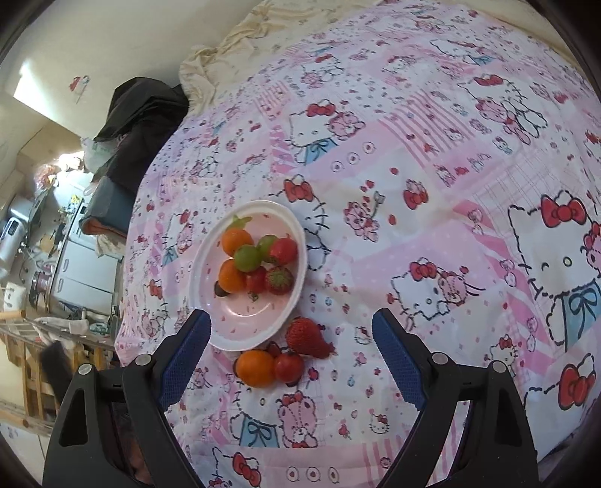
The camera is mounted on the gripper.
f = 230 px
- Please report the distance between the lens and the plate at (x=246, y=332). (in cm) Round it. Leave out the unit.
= 26
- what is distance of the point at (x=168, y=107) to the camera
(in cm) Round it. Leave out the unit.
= 89
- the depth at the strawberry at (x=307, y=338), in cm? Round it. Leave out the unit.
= 20
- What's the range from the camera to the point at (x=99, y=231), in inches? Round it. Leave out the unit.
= 19
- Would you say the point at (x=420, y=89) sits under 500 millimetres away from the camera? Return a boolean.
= True
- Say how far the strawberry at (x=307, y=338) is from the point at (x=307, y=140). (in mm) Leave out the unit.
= 262
